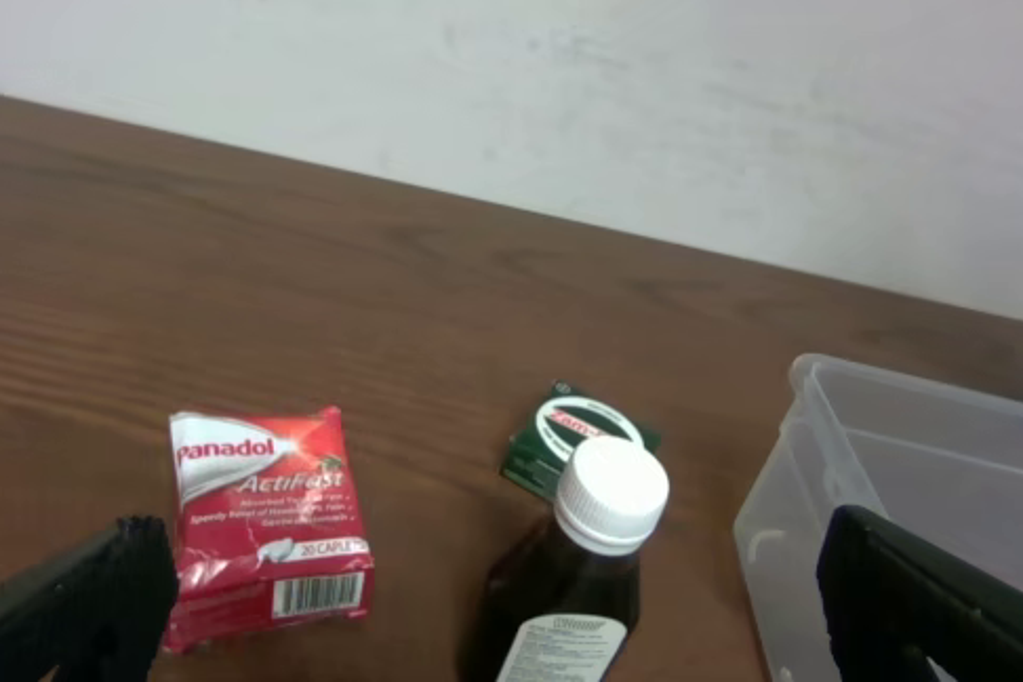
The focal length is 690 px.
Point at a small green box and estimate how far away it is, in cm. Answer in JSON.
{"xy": [571, 417], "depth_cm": 34.8}
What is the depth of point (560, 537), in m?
0.203
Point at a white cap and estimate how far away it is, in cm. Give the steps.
Pixel: (613, 480)
Edges: (587, 549), (634, 445)
Size in the image = √((634 − 587)² + (549 − 445)²) = 114 px
Real size ≈ 3.3 cm
Depth = focal length × real size ÷ size in the image = 690 × 3.3 ÷ 114 = 20.0 cm
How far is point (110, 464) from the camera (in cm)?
29.3
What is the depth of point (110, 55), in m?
0.556
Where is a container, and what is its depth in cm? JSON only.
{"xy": [1007, 478], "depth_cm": 32.2}
